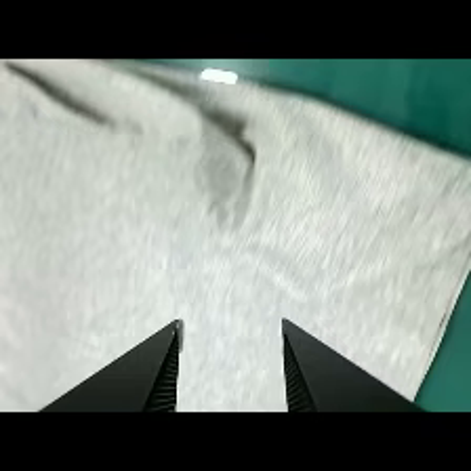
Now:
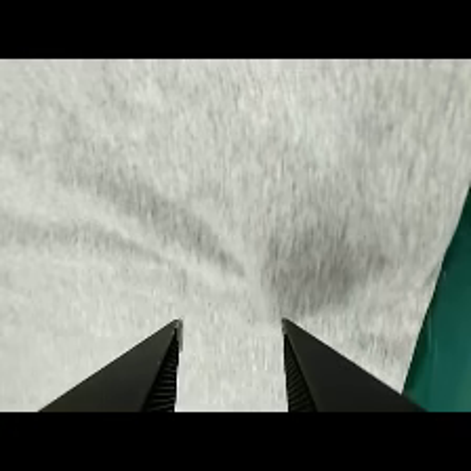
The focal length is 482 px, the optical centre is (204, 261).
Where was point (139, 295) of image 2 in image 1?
[207, 359]
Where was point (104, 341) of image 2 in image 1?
hidden
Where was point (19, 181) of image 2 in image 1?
[140, 262]
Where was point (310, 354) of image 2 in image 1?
on the gripper
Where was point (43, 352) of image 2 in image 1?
hidden
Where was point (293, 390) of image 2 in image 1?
on the gripper
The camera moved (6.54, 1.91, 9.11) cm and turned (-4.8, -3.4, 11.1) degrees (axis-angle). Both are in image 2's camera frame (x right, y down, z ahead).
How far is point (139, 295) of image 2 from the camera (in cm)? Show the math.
Same point in image 1: (207, 359)
Lens distortion: small
With the camera's turn undone = (207, 359) rotated by (4.8, 3.4, -11.1) degrees = (250, 313)
Disparity in x = 250 - 139 = 111 px
Pixels from centre = 250 - 204 = 46 px
Depth = (focal length * move right - pixels from centre * move ahead) / disparity = (482 * 6.54 - 46 * 9.11) / 111 = (3152.28 - 419.06) / 111 = 2733.22 / 111 = 24.6 cm
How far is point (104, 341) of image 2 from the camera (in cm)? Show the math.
Same point in image 1: hidden, so can't triangulate
Estimated depth ~ 27.0 cm
